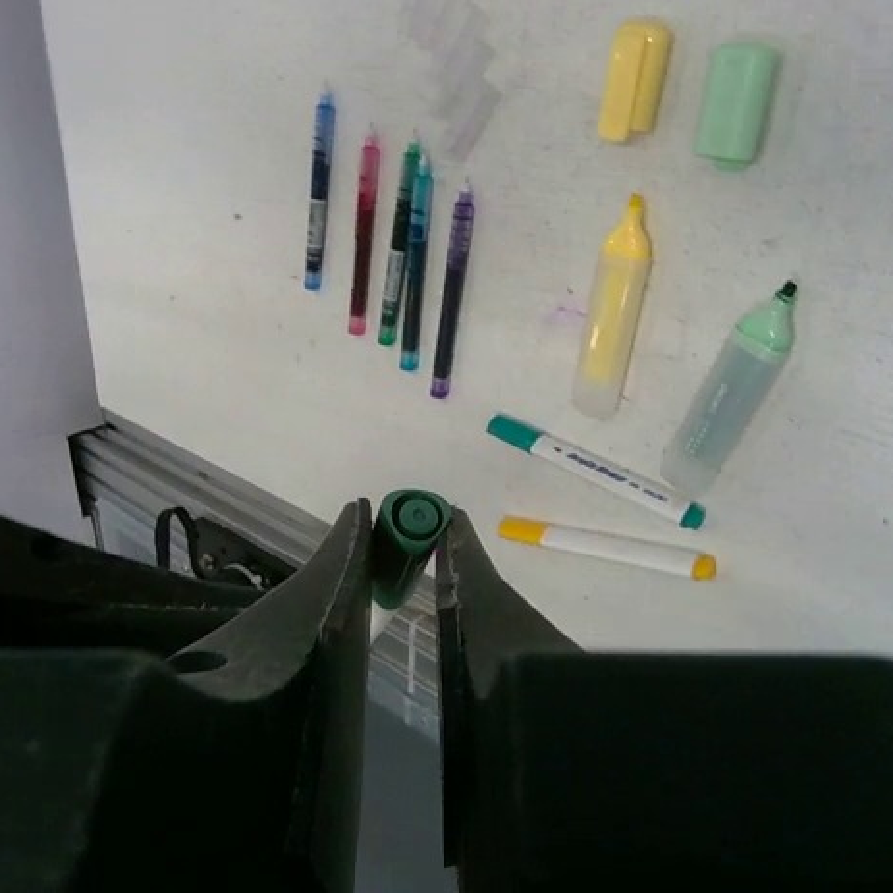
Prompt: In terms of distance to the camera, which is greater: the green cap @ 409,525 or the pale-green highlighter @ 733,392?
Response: the pale-green highlighter

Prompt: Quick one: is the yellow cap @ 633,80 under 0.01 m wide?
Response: no

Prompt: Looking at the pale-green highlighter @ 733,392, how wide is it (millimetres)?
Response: 24 mm

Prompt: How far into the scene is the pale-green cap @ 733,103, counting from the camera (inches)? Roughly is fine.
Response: 11 in

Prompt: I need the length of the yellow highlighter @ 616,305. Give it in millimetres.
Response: 104 mm

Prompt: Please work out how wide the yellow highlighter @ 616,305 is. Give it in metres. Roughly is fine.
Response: 0.02 m

